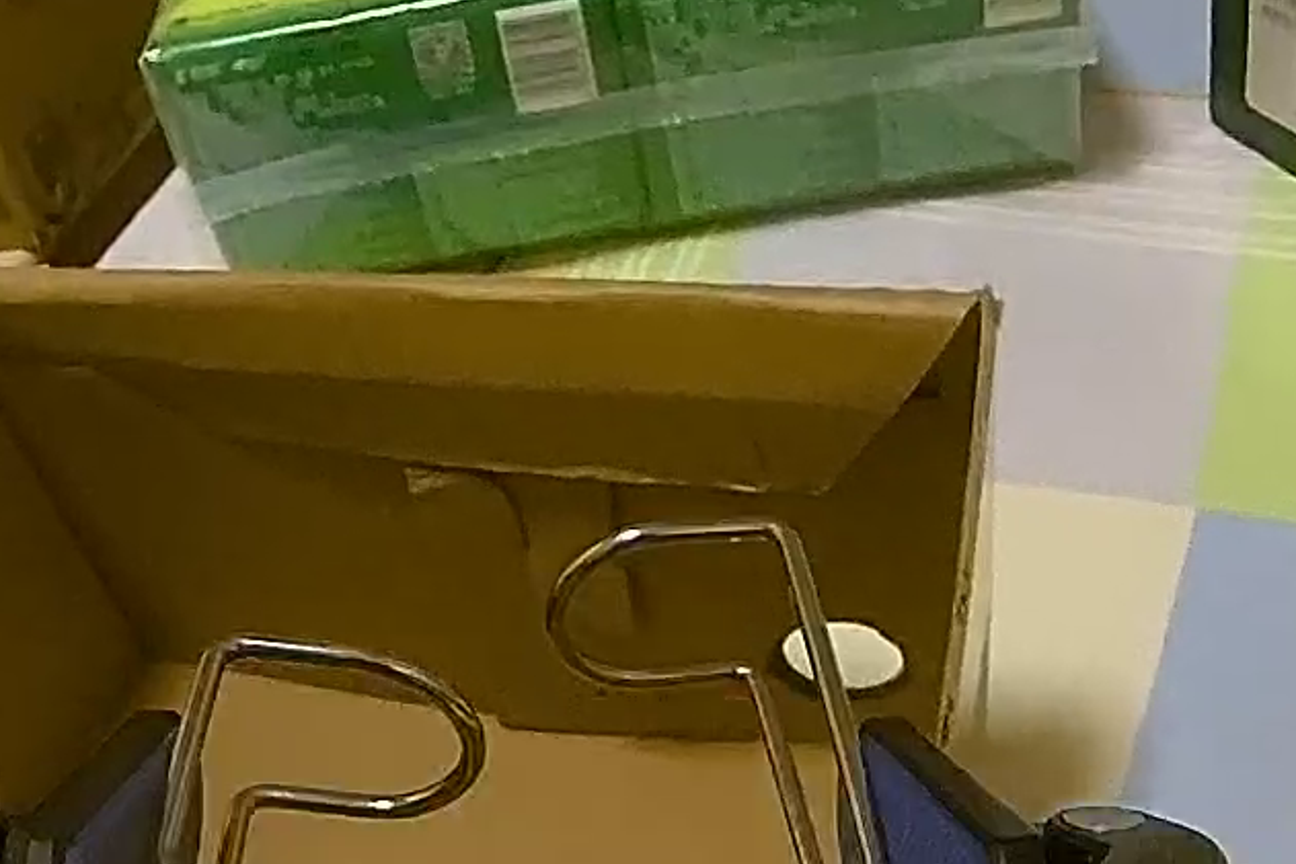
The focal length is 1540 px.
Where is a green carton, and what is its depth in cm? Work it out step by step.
Position in the image: (360, 66)
Edges: (160, 112), (614, 37)
Apparent size = √((614 - 160)² + (112 - 37)²) = 460 px
Real size ≈ 12.8 cm
Depth = focal length · real size / apparent size = 1540 · 12.8 / 460 = 42.9 cm
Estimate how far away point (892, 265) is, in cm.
42.9
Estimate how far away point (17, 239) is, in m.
1.12
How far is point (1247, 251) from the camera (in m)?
0.40
